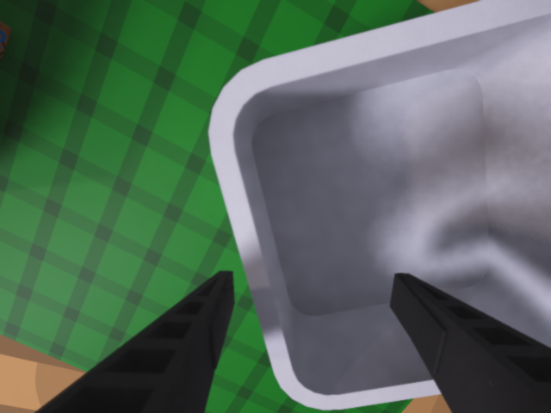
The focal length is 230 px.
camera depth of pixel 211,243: 12cm.
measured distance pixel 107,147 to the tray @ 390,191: 13cm.
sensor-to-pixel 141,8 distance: 10cm.
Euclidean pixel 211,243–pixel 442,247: 11cm.
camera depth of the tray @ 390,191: 11cm.
